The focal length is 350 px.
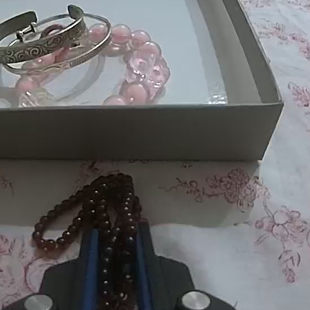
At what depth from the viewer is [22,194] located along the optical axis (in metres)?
0.140

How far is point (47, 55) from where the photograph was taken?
183 mm

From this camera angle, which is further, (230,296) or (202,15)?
(202,15)

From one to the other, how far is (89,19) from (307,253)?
199mm

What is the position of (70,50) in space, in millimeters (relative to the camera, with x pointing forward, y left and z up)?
(190, 48, 60)

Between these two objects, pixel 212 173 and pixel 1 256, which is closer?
pixel 1 256

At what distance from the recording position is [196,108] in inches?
4.98

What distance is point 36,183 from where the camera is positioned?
0.473ft

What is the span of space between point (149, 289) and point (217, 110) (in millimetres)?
72

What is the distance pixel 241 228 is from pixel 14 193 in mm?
96

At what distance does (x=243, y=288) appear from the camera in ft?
0.392

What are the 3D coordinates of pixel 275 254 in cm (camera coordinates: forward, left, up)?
(12.8, -4.8, -3.9)

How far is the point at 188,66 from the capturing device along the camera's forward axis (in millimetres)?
196

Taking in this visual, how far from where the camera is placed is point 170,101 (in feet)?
0.576

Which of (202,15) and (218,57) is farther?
(202,15)

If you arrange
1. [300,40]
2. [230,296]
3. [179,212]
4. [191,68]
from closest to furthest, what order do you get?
1. [230,296]
2. [179,212]
3. [191,68]
4. [300,40]

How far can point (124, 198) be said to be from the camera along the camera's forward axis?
13.6 centimetres

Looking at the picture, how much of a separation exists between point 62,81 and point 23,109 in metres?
0.063

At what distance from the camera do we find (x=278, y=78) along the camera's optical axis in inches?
7.70

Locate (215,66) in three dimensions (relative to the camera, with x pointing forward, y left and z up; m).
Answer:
(0.197, -0.036, 0.051)

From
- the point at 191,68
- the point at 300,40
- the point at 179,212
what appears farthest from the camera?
the point at 300,40
